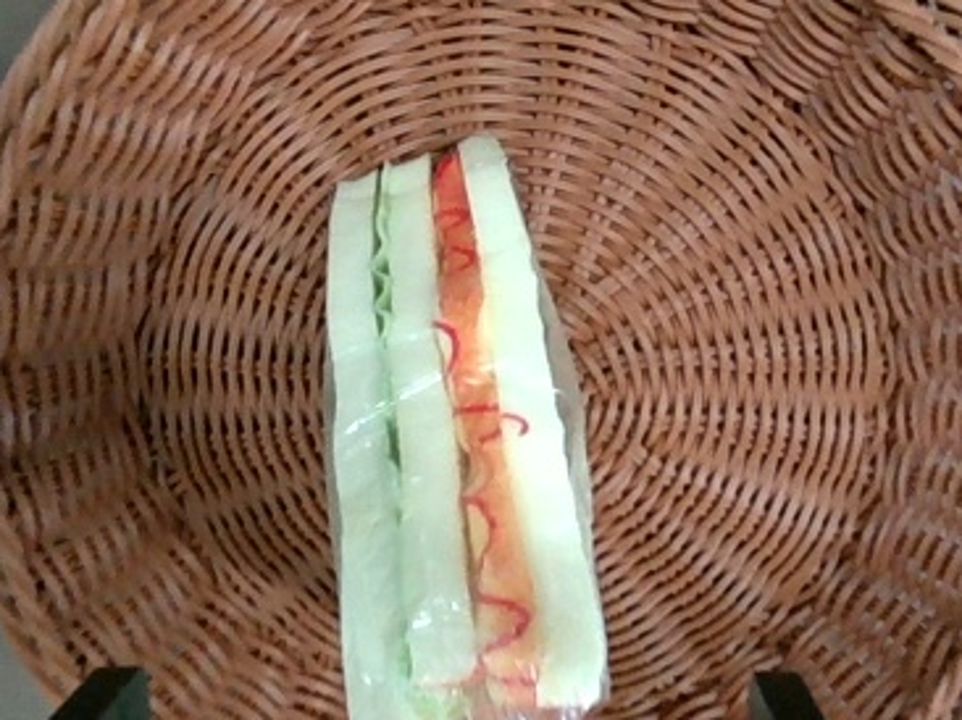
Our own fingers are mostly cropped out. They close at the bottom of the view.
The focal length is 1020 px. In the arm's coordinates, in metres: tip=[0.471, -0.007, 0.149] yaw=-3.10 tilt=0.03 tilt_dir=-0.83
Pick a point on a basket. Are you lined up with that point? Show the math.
Basket: at (802, 198)
Spot straight below the gripper: (471, 616)
Offset right in the image ≈ 0.086 m
Offset up in the image ≈ 0.079 m
Image right, in the arm's axes = (cos(yaw), sin(yaw)) = (cos(-3.10), sin(-3.10)) = (-0.999, -0.042)
Image up, in the arm's axes = (-sin(yaw), cos(yaw)) = (0.042, -0.999)
Move = offset right × image right + offset up × image up = 0.086 × (-0.999, -0.042) + 0.079 × (0.042, -0.999) = (-0.083, -0.083) m
New position = tip + move = (0.471, -0.007) + (-0.083, -0.083) = (0.388, -0.090) m
Distance to move = √((-0.083)² + (-0.083)²) = 0.117 m
Lined up (within 0.02 m)? 0.117 ≥ 0.02, so no
